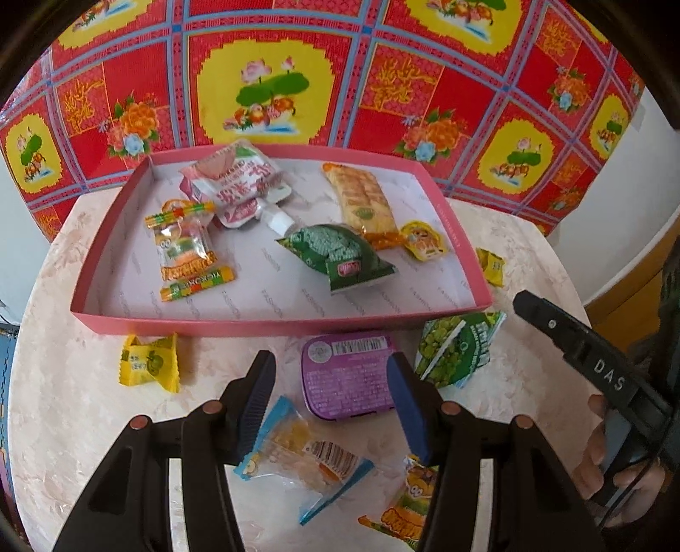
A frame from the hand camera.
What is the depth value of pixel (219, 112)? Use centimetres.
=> It's roughly 16.8 cm from the lens.
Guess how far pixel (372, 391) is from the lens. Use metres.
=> 0.126 m, roughly.
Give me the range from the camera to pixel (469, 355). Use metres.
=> 0.130 m or so.
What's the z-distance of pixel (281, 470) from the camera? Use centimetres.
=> Approximately 9.8 cm.
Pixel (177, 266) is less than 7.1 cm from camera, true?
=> No
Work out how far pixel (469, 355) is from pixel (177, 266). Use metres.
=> Looks like 0.181 m.
